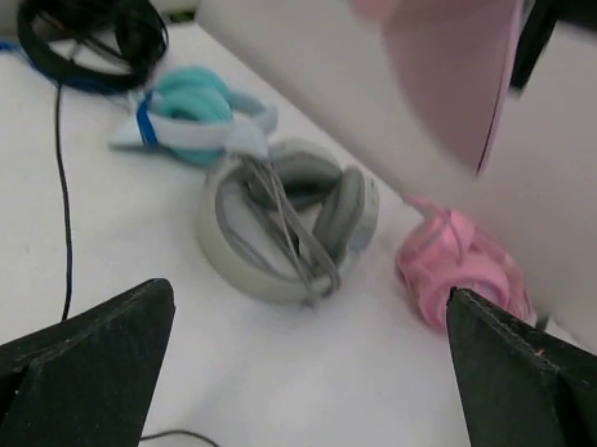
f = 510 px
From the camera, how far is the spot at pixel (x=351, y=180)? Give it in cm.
56.1 centimeters
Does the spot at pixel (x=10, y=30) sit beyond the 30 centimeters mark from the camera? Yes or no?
yes
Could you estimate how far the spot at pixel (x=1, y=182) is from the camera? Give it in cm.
47.5 centimeters
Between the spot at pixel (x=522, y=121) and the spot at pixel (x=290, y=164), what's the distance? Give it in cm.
31.2 centimeters
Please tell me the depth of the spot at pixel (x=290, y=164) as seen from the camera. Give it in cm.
54.9 centimeters
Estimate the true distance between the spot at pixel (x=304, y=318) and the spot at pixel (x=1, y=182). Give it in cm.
31.1 centimeters
